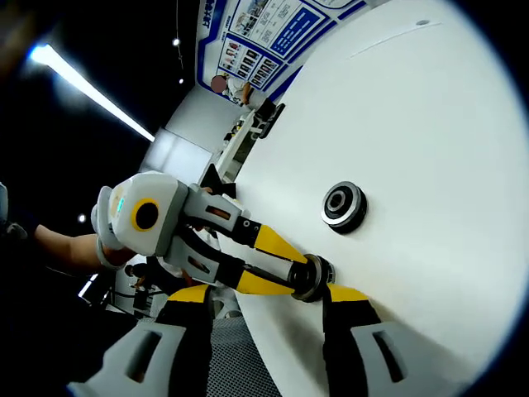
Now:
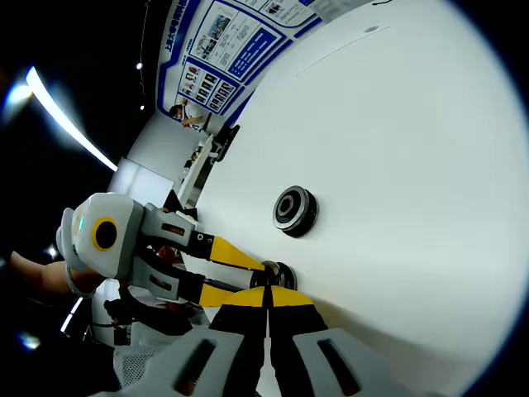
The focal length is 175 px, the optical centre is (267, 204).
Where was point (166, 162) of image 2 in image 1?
[205, 134]
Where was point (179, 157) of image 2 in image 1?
[219, 129]
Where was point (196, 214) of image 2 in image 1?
[235, 190]
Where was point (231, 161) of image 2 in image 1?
[275, 143]
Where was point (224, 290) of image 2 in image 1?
[264, 279]
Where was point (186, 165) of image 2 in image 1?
[226, 138]
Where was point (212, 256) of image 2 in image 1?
[257, 244]
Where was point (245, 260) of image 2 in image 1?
[289, 252]
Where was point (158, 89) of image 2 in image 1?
[197, 64]
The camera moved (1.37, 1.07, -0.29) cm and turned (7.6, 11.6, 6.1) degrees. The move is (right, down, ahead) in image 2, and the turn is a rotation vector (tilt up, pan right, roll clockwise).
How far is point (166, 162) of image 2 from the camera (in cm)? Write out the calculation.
Same point in image 1: (205, 134)
Lens distortion: too large to triangulate
Depth by eye ≈ 360.0 cm
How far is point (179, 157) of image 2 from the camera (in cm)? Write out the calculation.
Same point in image 1: (219, 129)
Lens distortion: too large to triangulate
Depth by eye ≈ 373.6 cm
